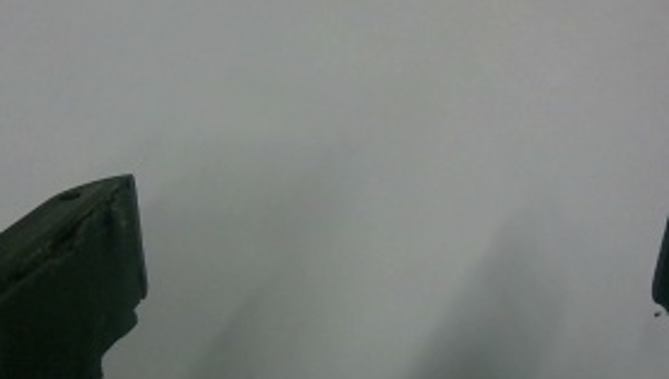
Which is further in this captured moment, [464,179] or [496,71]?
[496,71]

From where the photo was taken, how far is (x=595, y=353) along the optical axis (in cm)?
12.6

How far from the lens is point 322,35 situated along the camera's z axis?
0.17m

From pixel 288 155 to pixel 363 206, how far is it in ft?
0.08

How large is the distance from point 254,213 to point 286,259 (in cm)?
1.5

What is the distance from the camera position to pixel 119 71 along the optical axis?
0.16 metres

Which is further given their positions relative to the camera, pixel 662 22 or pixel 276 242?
pixel 662 22

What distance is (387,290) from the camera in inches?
5.10

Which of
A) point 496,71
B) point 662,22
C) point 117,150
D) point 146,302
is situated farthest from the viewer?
point 662,22

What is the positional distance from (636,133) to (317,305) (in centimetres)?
11.6

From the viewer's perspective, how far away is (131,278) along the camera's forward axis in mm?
87

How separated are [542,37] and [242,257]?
0.13m

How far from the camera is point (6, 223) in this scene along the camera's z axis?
129mm

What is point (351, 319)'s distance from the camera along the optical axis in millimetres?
125

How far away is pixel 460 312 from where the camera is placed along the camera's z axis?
12.8 cm

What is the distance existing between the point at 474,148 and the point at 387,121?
0.088 feet

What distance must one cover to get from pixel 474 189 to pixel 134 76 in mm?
105

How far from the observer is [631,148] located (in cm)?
16.0

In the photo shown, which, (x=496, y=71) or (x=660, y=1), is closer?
(x=496, y=71)

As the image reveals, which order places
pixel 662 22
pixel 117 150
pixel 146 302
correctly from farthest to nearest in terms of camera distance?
pixel 662 22
pixel 117 150
pixel 146 302

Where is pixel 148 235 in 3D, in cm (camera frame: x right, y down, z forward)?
(-4.6, 1.1, 13.1)

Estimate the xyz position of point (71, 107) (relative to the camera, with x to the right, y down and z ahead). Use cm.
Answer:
(-7.4, -2.3, 14.9)

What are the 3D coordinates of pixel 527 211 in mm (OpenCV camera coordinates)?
(54, 6, 145)
